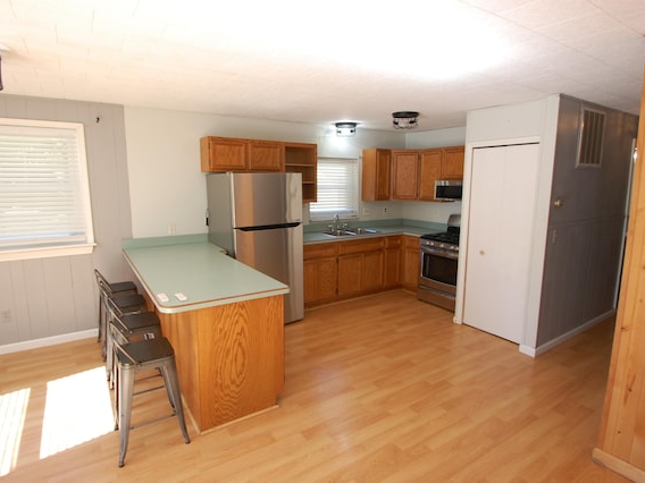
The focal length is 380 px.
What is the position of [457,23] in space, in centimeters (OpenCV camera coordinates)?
(64, -104, 179)

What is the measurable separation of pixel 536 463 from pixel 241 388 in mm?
1877

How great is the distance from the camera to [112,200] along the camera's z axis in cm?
386

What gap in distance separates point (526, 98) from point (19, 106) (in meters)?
4.49

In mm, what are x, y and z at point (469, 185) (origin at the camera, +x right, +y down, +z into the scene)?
(1592, -609, 4072)

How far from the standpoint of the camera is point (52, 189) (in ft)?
11.8

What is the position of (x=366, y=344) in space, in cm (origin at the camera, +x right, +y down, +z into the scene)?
(44, 105, 382)

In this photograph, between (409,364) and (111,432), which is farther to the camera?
(409,364)

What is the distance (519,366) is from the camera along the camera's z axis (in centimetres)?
337

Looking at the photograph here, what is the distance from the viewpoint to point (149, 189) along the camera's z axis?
404 centimetres

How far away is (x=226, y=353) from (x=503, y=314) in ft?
9.45

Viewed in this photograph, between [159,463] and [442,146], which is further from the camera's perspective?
[442,146]

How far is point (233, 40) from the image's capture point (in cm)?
200

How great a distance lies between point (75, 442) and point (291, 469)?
4.59 feet

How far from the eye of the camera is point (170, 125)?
13.3 feet

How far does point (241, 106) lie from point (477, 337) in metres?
3.44

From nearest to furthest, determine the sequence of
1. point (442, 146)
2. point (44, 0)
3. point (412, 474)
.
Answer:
point (44, 0) → point (412, 474) → point (442, 146)

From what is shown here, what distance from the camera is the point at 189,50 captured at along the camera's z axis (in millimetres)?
2165

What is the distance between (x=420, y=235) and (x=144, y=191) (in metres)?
3.48

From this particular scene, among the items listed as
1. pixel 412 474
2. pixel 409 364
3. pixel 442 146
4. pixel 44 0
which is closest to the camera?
pixel 44 0

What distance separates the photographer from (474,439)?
7.92 feet

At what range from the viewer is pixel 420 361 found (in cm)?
346
